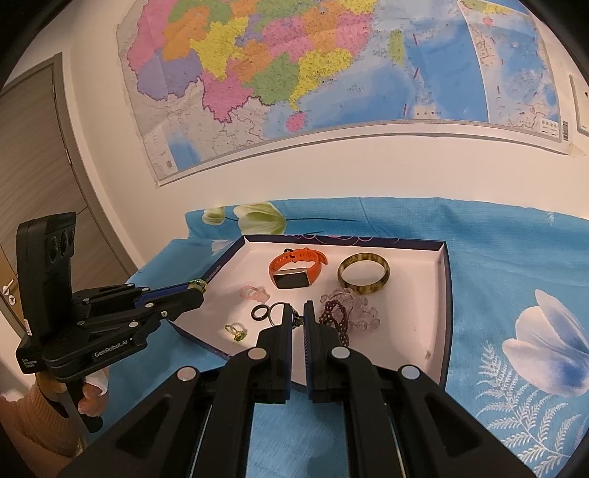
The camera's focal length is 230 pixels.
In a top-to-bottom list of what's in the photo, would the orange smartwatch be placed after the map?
Yes
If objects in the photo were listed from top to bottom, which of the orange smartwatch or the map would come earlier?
The map
